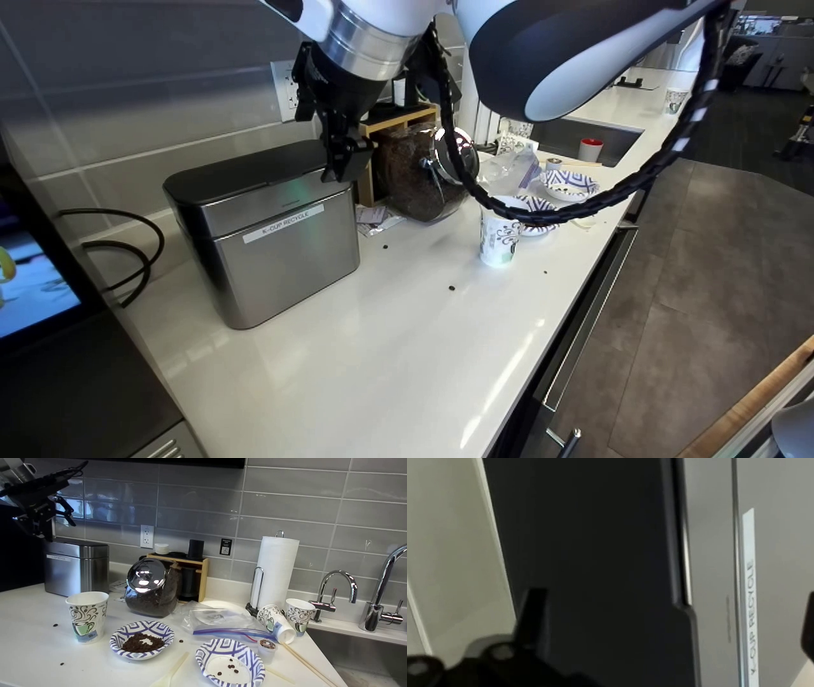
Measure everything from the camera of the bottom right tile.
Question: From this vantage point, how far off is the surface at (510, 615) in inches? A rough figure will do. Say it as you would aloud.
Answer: nineteen inches

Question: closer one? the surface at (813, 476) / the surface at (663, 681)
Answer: the surface at (663, 681)

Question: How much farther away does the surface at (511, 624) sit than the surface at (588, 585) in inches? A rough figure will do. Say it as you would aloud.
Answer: ten inches

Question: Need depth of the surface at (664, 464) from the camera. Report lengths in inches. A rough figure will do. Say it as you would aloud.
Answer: seven inches

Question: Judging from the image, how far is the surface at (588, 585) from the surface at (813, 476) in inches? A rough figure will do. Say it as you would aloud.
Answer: seven inches

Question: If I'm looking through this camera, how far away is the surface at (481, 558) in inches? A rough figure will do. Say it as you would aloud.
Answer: seventeen inches

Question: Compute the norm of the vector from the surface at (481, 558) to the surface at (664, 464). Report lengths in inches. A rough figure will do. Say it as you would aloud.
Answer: twelve inches

